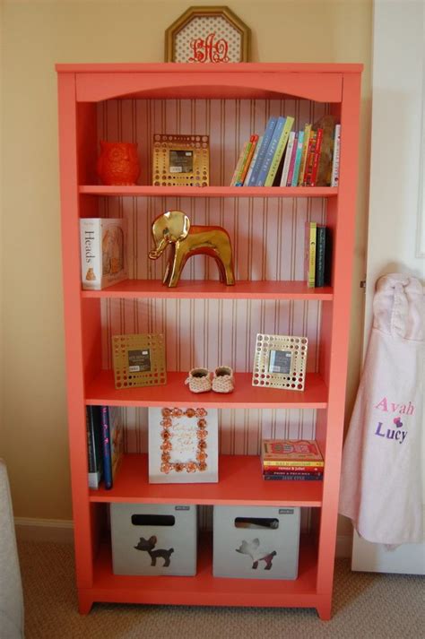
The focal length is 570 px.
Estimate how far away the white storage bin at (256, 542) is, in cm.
195.9
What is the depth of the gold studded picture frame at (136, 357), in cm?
195.2
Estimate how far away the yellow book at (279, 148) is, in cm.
170.1
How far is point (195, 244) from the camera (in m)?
1.82
